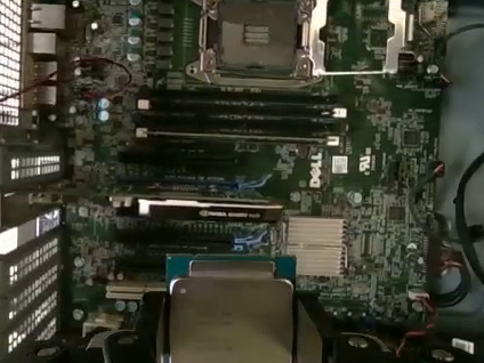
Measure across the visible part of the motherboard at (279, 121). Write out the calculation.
Physical size: about 29.3 cm
Edge pixels: (55, 121), (438, 121)
Apparent size = 438 - 55 = 383 px
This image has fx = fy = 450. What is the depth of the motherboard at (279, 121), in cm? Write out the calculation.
Distance from the camera = focal length * physical size / apparent size = 450 * 29.3 / 383 = 34.4 cm
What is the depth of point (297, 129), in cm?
34.2
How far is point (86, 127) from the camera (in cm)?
34.6
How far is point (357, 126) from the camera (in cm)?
34.4
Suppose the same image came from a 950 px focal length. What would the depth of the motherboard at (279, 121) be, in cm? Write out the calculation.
Distance from the camera = focal length * physical size / apparent size = 950 * 29.3 / 383 = 72.7 cm
